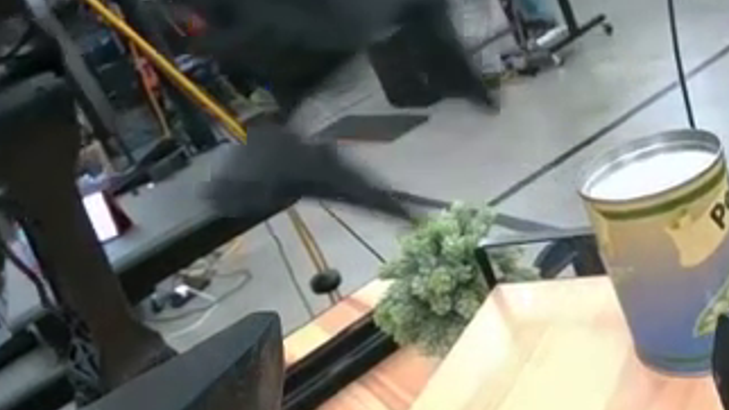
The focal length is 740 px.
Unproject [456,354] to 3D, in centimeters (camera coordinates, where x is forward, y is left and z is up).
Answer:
(43.9, -5.6, -9.0)

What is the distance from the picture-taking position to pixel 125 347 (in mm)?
641

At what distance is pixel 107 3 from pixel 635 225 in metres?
1.11

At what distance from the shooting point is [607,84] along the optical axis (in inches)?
149.62

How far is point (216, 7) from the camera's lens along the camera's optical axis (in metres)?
0.33

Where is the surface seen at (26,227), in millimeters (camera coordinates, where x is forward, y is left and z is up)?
(554, 242, -17)

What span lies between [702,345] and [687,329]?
1.2 centimetres

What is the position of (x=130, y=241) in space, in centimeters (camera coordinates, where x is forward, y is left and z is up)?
(107.6, 32.8, -5.2)

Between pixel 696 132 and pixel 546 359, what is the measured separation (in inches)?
5.73

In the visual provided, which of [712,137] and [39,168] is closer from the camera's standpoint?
[712,137]

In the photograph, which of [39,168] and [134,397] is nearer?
[134,397]

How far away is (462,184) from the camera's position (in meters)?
3.44

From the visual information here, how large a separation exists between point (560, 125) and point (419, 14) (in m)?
3.34

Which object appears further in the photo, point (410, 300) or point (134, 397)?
point (410, 300)

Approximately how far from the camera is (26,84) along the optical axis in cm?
53.0

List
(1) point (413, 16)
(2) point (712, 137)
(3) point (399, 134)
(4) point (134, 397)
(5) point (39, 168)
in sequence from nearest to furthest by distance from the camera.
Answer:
(4) point (134, 397)
(2) point (712, 137)
(1) point (413, 16)
(5) point (39, 168)
(3) point (399, 134)

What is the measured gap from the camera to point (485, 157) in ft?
11.88

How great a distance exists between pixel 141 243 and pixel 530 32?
4.04m

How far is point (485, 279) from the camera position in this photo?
2.040 ft

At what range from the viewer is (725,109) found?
299.0 centimetres

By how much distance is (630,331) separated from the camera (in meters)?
0.35

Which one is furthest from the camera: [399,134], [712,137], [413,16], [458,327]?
[399,134]

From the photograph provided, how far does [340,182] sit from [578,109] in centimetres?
350.5
